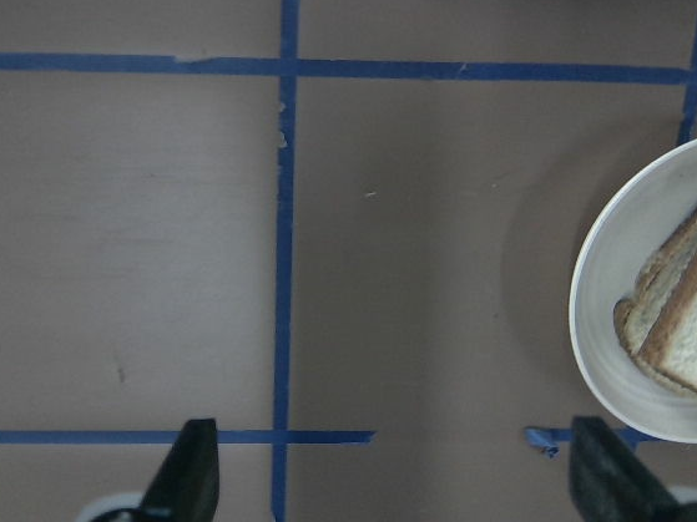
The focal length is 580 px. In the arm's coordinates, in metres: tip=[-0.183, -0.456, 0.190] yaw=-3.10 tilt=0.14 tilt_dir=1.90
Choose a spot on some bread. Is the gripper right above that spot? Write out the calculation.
Bread: at (691, 346)
Going straight down, the gripper lands at: (350, 240)
Gap right in the image ~ 0.195 m
Gap up in the image ~ -0.056 m
Image right, in the arm's axes = (cos(yaw), sin(yaw)) = (cos(-3.10), sin(-3.10)) = (-0.999, -0.042)
Image up, in the arm's axes = (-sin(yaw), cos(yaw)) = (0.042, -0.999)
Move = gap right * image right + gap up * image up = 0.195 * (-0.999, -0.042) + (-0.056) * (0.042, -0.999) = (-0.197, 0.048) m
New position = tip + move = (-0.183, -0.456) + (-0.197, 0.048) = (-0.380, -0.408) m
Length of the move = sqrt((-0.197)**2 + 0.048**2) = 0.203 m
Lined up (within 0.02 m)? 0.203 >= 0.02, so no
